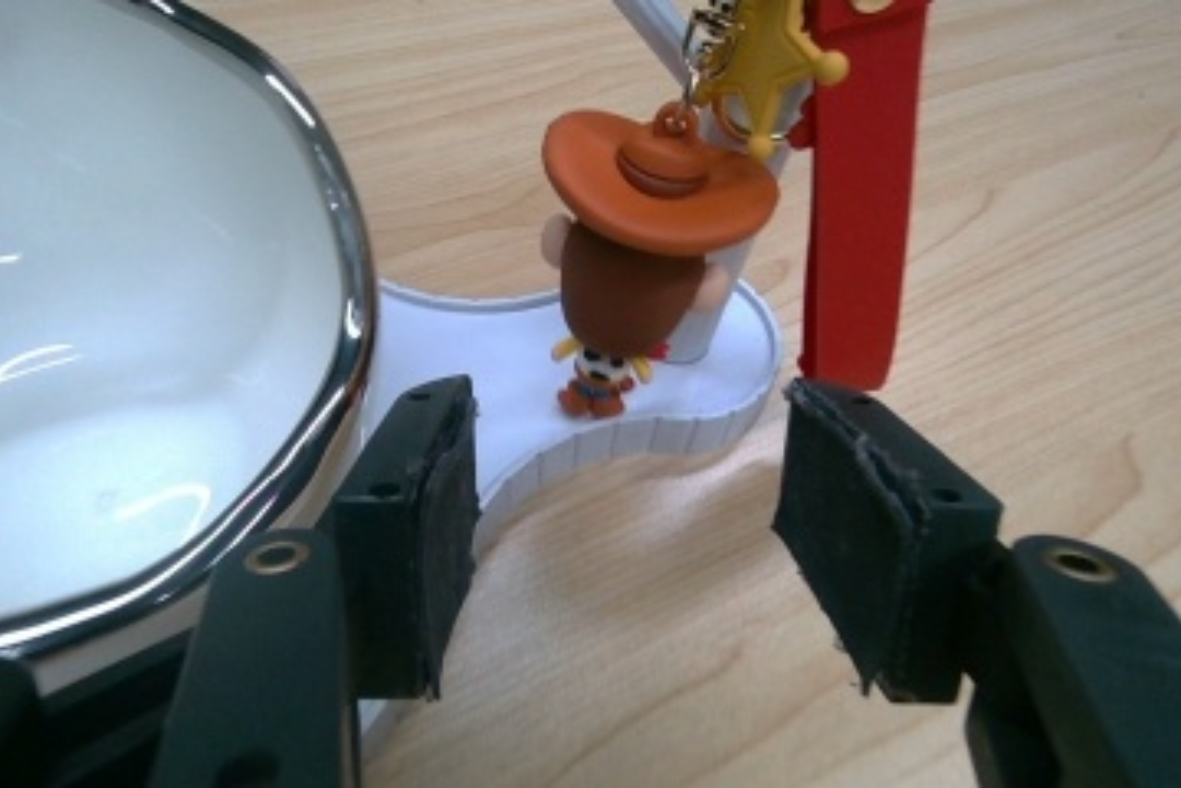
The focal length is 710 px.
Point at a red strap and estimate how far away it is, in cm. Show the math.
Location: (864, 123)
Edges: (814, 193), (910, 195)
Span in the image = sqrt((910 - 814)^2 + (195 - 193)^2) = 96 px
Real span: about 1.7 cm
Distance = focal length * real span / span in the image = 710 * 1.7 / 96 = 12.6 cm
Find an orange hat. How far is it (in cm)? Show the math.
Location: (674, 195)
Edges: (549, 180), (772, 180)
Span in the image = 772 - 549 = 223 px
Real span: about 3.9 cm
Distance = focal length * real span / span in the image = 710 * 3.9 / 223 = 12.4 cm
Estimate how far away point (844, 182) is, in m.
0.122
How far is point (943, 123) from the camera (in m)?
0.286
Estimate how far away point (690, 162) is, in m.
0.118
